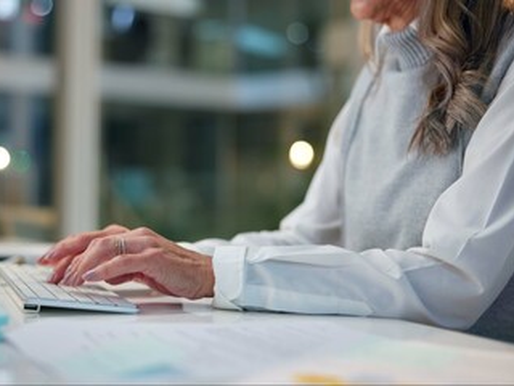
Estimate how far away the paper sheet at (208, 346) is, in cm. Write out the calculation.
Endpoints: (5, 337), (365, 337)
Real size ≈ 31.4 cm
Size in pixels = 365 − 5 = 360 px
Focal length ≈ 760 px
Depth = focal length × real size / size in pixels = 760 × 31.4 / 360 = 66.3 cm
